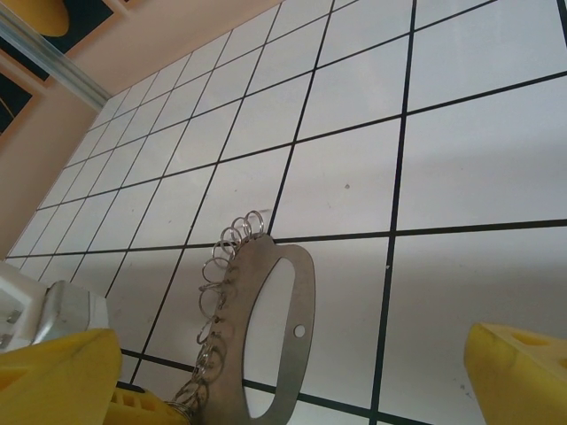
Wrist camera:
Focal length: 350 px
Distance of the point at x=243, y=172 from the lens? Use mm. 340
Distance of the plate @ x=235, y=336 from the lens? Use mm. 241
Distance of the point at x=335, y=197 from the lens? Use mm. 257
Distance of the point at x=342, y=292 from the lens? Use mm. 213
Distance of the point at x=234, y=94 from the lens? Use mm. 440
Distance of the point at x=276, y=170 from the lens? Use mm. 312
